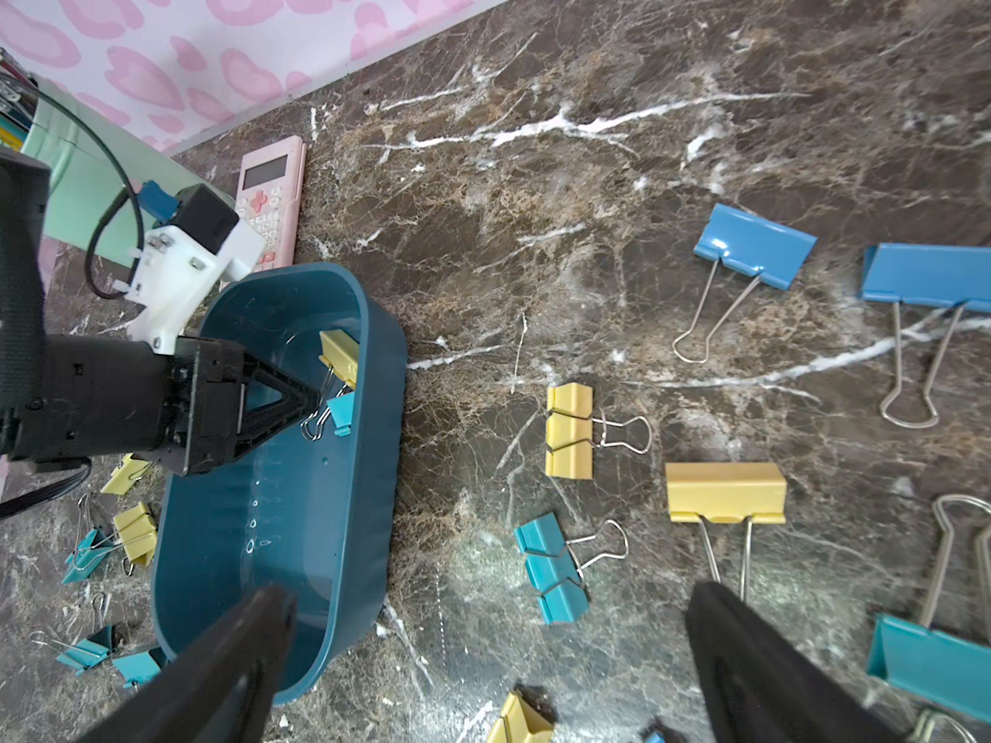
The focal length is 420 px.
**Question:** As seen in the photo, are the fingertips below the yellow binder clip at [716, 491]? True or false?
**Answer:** True.

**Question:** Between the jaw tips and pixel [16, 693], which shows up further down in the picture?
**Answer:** Pixel [16, 693].

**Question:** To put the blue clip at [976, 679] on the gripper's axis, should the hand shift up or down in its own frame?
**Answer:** down

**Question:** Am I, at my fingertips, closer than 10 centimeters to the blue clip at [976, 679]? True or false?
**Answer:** False.

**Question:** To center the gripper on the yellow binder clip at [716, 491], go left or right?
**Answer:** right

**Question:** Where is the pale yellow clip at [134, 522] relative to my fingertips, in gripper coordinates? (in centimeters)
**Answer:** 32.8 left, 20.3 down, 22.5 forward

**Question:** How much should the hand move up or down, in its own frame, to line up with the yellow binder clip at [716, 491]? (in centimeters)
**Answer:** 5.1 down

